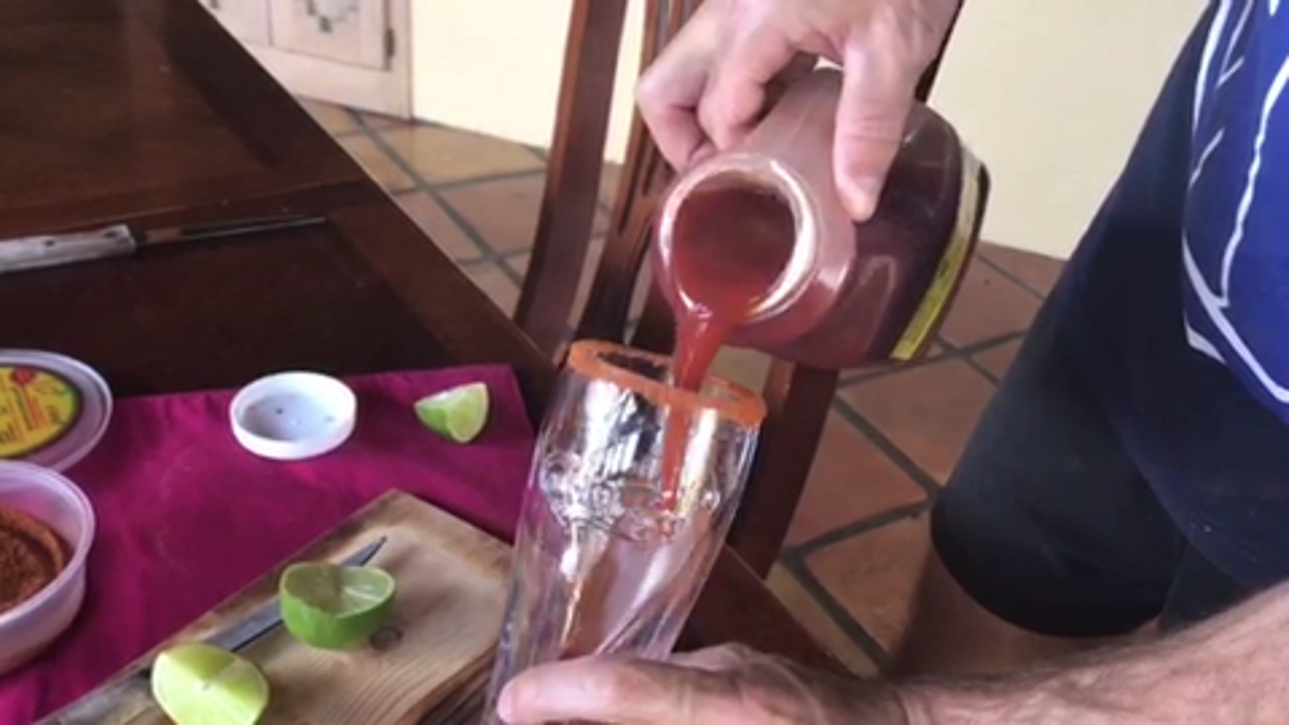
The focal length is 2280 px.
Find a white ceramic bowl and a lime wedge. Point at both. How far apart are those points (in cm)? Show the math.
White ceramic bowl: at (294, 414), depth ≈ 116.2 cm
Lime wedge: at (334, 602), depth ≈ 104.9 cm
Offset in the image plane ≈ 9.1 cm
Depth offset = 116.2 − 104.9 = 11.3 cm
Total distance = √(offset in the image plane² + depth offset²) = √(9.1² + 11.3²) = 14.5 cm
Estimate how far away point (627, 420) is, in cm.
101.5
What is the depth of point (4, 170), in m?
1.32
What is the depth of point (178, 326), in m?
1.22
